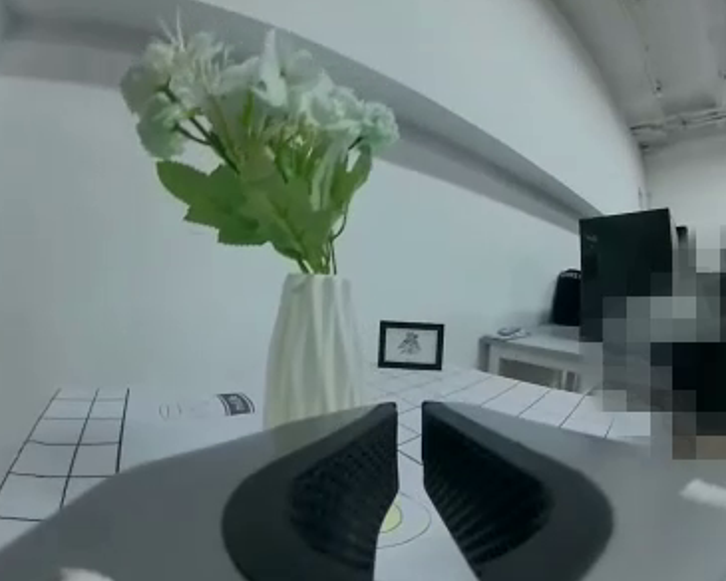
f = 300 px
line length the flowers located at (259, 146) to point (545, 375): 141.8 centimetres.
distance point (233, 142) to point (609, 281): 120.2 centimetres.
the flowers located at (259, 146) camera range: 14.3 centimetres.
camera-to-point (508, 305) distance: 123.0 centimetres.
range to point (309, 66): 13.6 centimetres.
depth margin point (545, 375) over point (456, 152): 17.1 centimetres.
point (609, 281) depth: 86.9 centimetres.
